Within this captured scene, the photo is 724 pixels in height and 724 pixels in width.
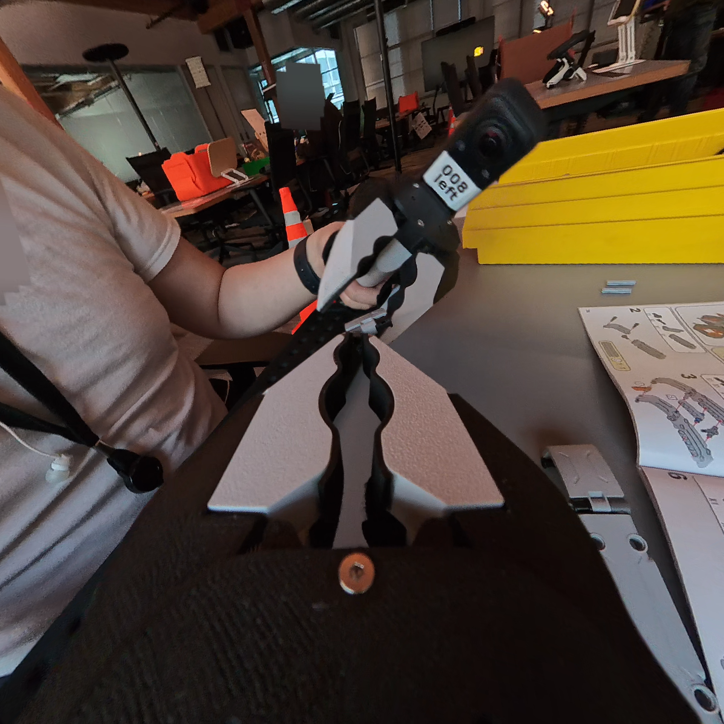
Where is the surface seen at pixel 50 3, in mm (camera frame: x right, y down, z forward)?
(-3678, -4235, 3589)

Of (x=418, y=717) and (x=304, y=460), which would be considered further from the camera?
(x=304, y=460)

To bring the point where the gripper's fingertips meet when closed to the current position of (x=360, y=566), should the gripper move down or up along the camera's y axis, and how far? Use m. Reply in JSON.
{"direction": "down", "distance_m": 0.048}

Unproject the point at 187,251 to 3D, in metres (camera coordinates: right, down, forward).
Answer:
(-0.225, -0.142, 0.391)

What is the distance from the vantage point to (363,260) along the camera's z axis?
178mm

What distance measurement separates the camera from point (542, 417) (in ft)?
0.726

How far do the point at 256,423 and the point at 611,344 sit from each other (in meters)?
0.293

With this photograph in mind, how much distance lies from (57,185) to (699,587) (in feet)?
1.649

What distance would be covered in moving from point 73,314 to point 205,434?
6.51 inches

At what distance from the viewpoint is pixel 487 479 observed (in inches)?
2.73

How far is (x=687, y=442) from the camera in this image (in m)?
0.173

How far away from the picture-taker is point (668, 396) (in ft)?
0.632

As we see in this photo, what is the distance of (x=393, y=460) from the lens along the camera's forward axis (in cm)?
7.4

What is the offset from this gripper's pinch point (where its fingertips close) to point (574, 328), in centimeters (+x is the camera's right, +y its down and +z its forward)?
(20.1, -1.8, 13.2)

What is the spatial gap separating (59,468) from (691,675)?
36.8cm

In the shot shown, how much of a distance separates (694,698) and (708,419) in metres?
0.137

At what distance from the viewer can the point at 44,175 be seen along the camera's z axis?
0.848 ft

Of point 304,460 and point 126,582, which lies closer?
point 126,582

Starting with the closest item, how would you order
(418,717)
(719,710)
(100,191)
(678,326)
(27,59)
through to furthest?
(418,717) < (719,710) < (678,326) < (100,191) < (27,59)

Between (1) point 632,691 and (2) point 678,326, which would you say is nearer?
(1) point 632,691

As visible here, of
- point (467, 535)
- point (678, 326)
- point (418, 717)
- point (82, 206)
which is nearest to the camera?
point (418, 717)

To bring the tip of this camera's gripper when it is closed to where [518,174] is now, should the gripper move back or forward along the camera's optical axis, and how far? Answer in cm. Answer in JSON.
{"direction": "forward", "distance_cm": 33.0}

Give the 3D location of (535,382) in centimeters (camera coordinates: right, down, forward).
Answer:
(14.1, 1.7, 24.7)

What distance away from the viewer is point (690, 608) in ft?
0.423

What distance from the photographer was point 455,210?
0.249 m

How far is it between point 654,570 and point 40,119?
1.765ft

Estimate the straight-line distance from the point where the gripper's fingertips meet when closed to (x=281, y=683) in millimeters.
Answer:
126
